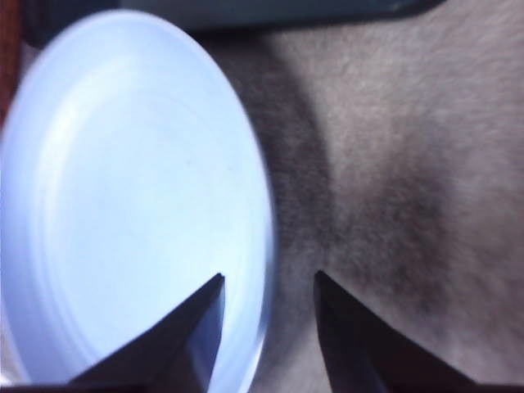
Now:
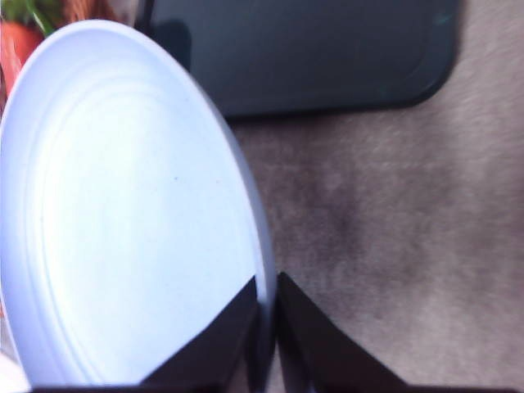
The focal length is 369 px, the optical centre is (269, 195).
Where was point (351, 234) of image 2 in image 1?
[322, 212]
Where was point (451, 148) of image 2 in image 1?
[478, 84]
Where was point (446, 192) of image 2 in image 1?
[465, 155]
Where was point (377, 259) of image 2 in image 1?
[357, 250]
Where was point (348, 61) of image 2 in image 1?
out of view
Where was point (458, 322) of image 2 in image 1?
[471, 346]
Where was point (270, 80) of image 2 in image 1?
out of view
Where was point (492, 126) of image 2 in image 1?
out of view
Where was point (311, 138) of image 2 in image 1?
[266, 68]
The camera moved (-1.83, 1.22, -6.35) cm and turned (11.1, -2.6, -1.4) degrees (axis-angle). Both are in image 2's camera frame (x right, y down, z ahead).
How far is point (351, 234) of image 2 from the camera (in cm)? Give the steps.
Match in image 1: (322, 212)
Lens distortion: small
Without the rotation = (322, 212) rotated by (-11.1, 2.6, 1.4) degrees = (340, 287)
Disparity in y = 287 − 234 = 53 px
Pixels from centre = 287 − 195 = 92 px
Depth = (focal length × move down − pixels from centre × move ahead) / disparity = (369 × 1.22 − 92 × (-6.35)) / 53 = (450.18 − (-584.2)) / 53 = 1034.38 / 53 = 19.5 cm
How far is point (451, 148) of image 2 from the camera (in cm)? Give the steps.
Match in image 1: (478, 84)
Lens distortion: small
Without the rotation = (478, 84) rotated by (-11.1, 2.6, 1.4) degrees = (494, 162)
Disparity in x = 494 − 451 = 43 px
Pixels from centre = 494 − 269 = 225 px
Depth = (focal length × move right − pixels from centre × move ahead) / disparity = (369 × (-1.83) − 225 × (-6.35)) / 43 = (-675.27 − (-1428.75)) / 43 = 753.48 / 43 = 17.5 cm
